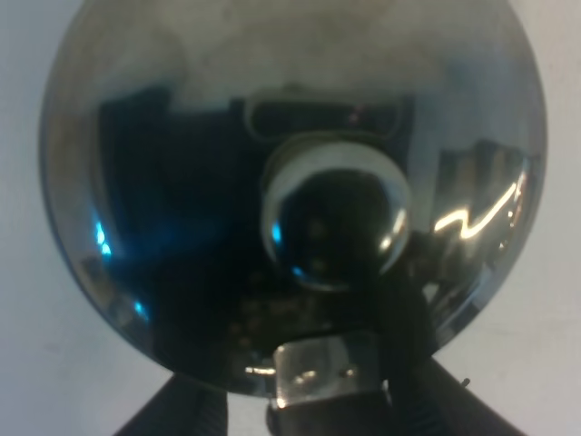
Estimate, in the real 3D scene, the distance from the spot at pixel (559, 60) to the spot at pixel (34, 409). Answer in centimeters. Answer in JSON.
Answer:
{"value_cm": 21.1}
How far is the spot at pixel (65, 59) to the spot at pixel (35, 372)? Answer in centimeters. Answer in JSON.
Answer:
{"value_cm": 10.6}
Give the 3D distance separating the spot at pixel (42, 280) and the spot at pixel (554, 403). Answer in centimeters. Answer in JSON.
Answer:
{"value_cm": 19.2}
Could you estimate how far the spot at pixel (53, 299) is from the camera? Answer in centimeters. Answer in JSON.
Answer:
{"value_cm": 18.3}
Of the spot at pixel (65, 59) and the spot at pixel (35, 372), which lies nearer to the camera? Answer in JSON.
Answer:
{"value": "spot at pixel (65, 59)"}
Tell me the distance between the camera and the spot at pixel (554, 403). Answer in centimeters. Answer in JSON.
Answer:
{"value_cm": 21.5}
If I'm looking through this camera, how far away is the spot at pixel (42, 280)? Answer in centimeters. Answer in JSON.
Answer:
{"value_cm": 18.1}
